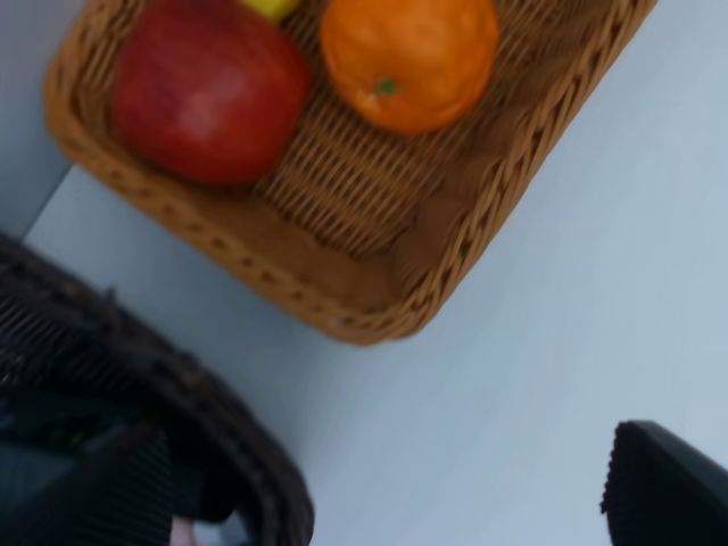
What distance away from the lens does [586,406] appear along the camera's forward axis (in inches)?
12.69

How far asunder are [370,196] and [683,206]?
0.145 metres

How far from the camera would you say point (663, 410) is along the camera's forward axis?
319mm

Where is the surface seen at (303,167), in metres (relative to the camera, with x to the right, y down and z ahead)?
(-0.033, -0.054, 0.337)

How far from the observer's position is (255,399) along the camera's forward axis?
1.114ft

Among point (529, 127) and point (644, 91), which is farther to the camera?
point (644, 91)

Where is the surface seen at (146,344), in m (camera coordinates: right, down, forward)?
(-0.083, 0.024, 0.255)

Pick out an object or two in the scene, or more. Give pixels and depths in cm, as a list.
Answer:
- apple (212, 92): 26.2 cm

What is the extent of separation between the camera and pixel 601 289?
323 mm

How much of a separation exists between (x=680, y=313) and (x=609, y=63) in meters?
0.119

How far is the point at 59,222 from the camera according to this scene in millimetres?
351

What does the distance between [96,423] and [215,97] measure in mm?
141

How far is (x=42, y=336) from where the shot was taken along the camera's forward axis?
12.88 inches

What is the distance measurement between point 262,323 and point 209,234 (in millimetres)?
75

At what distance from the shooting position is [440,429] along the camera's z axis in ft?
1.080

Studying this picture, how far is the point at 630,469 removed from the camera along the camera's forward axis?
113 millimetres

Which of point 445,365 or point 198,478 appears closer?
point 198,478
